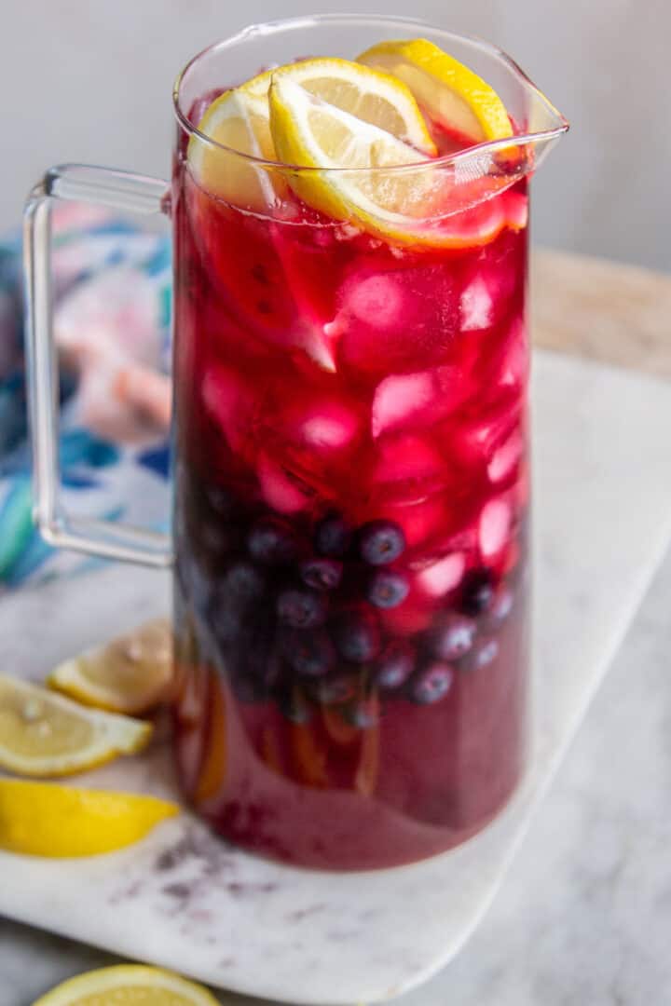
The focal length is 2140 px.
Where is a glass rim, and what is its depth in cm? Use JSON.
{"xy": [371, 170], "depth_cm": 56.0}
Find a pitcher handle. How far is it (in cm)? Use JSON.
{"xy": [47, 360], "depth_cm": 67.6}
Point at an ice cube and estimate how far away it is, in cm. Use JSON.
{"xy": [396, 318], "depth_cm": 58.3}
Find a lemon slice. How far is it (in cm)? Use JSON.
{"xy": [354, 96], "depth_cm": 58.3}
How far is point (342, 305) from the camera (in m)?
0.58
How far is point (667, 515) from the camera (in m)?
0.82
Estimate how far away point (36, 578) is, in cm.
78.4
